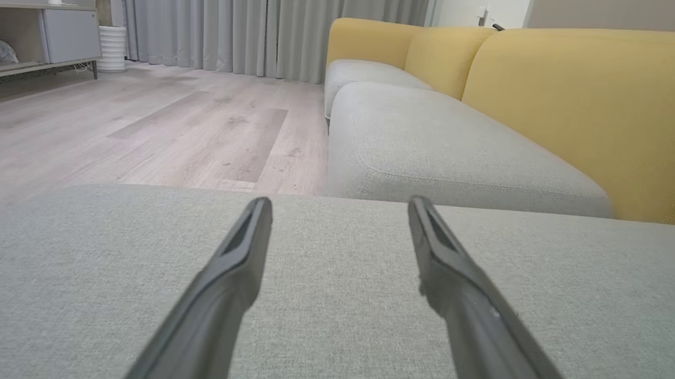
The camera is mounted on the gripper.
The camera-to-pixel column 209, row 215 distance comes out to 36 cm.
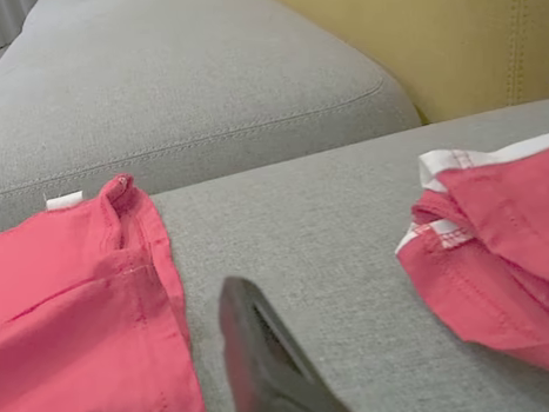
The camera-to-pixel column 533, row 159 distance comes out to 27 cm.
